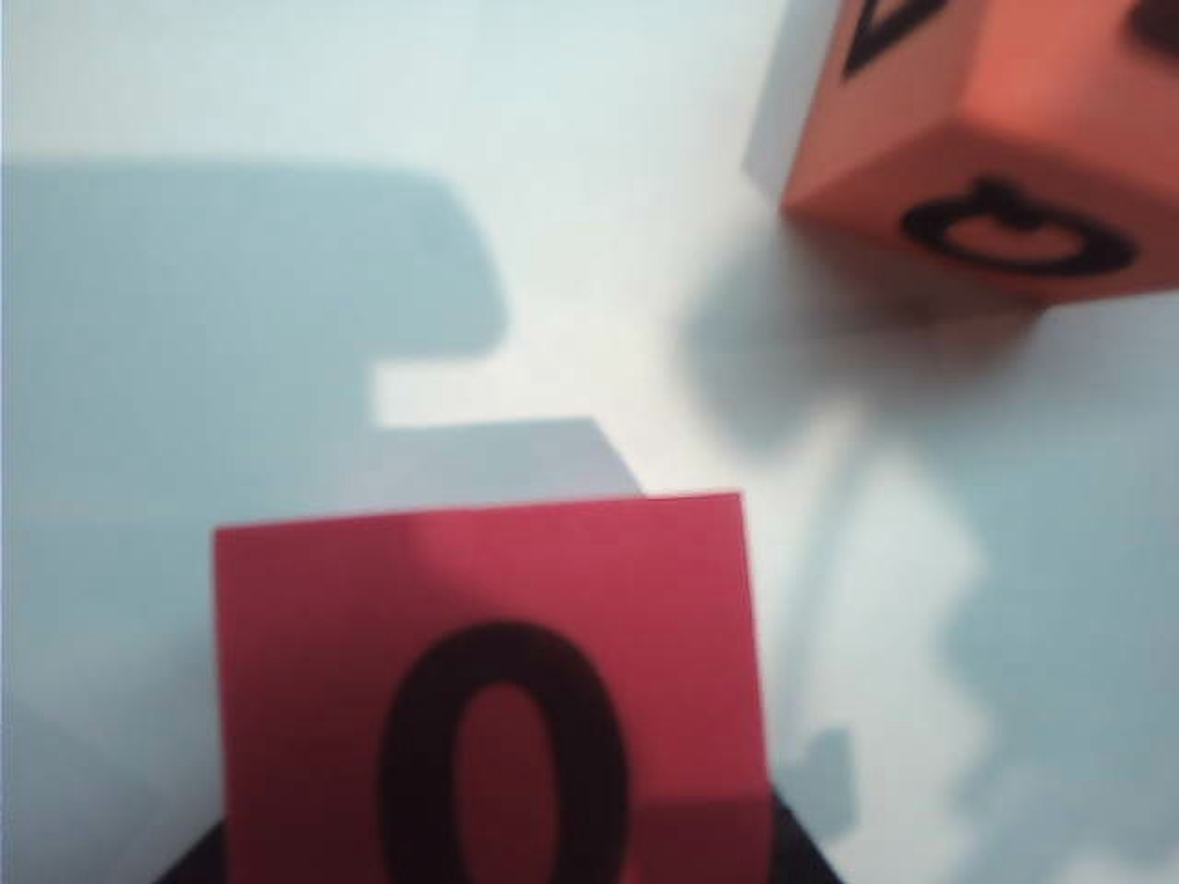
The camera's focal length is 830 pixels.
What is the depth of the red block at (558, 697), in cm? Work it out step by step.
Real size ≈ 4.8 cm
Opposite edges: (224, 713), (757, 688)
Size in pixels = √((757 - 224)² + (713 - 688)²) = 534 px
Distance from the camera = focal length · real size / size in pixels = 830 · 4.8 / 534 = 7.5 cm
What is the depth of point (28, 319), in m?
0.120
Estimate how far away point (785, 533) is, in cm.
14.0
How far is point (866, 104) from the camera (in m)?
0.115
